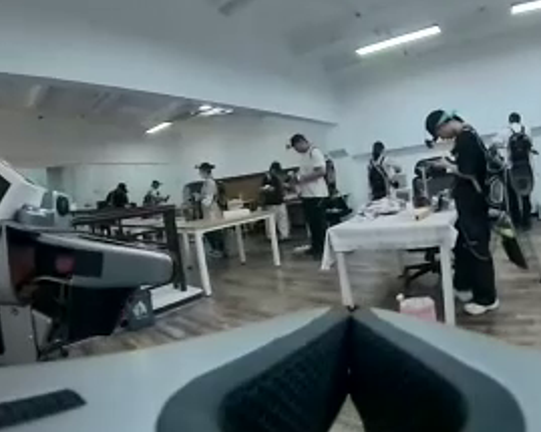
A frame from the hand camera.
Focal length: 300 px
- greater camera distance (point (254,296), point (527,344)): point (254,296)
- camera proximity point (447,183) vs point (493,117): point (447,183)
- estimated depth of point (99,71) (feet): 8.5
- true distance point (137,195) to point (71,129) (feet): 5.6
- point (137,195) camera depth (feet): 19.4
